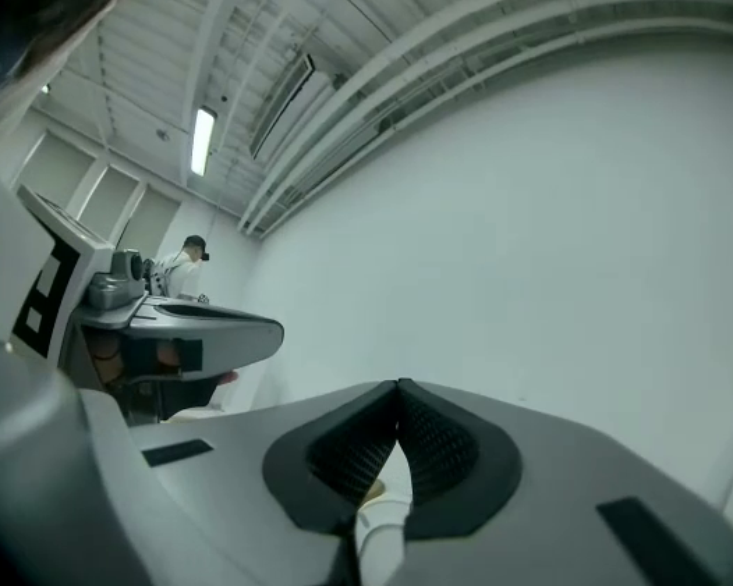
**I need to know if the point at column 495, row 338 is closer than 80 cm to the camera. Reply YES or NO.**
YES.

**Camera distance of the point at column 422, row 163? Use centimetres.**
103.7 cm.

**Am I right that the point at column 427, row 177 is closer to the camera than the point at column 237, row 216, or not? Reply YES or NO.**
YES.

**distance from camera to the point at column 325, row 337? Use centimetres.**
110.9 cm.

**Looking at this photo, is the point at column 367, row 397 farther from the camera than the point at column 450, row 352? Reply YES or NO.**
NO.

